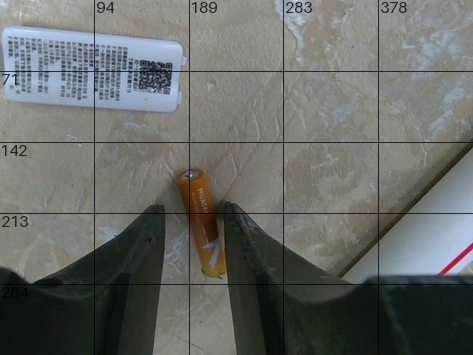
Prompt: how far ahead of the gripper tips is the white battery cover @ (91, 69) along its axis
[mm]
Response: 21 mm.

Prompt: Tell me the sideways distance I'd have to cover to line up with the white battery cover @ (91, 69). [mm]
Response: 32 mm left.

